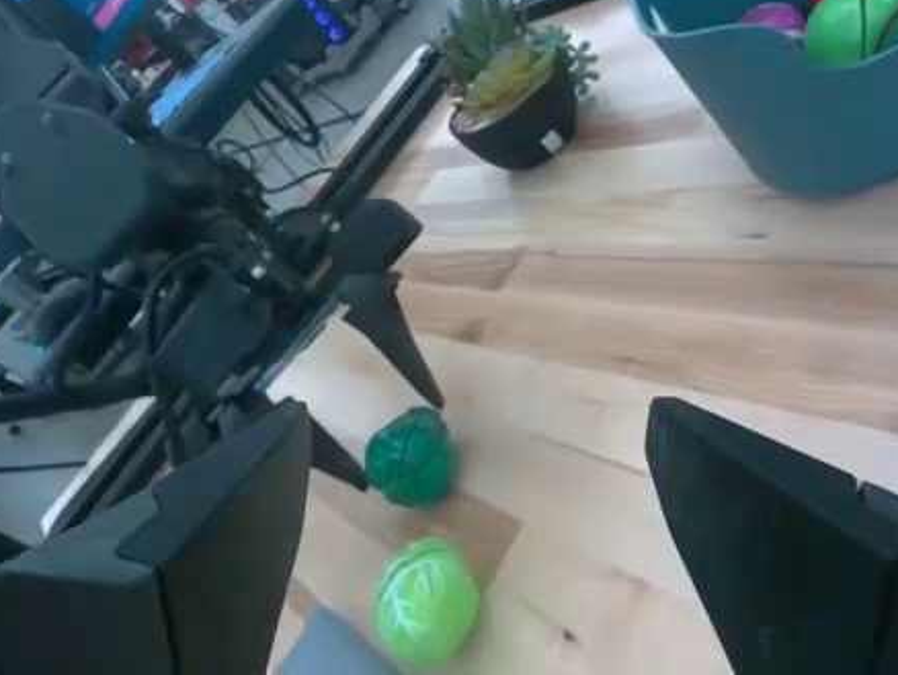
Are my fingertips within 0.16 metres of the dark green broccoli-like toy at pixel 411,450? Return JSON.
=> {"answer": false}
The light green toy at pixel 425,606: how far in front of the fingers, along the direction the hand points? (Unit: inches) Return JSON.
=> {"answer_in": 4.8}
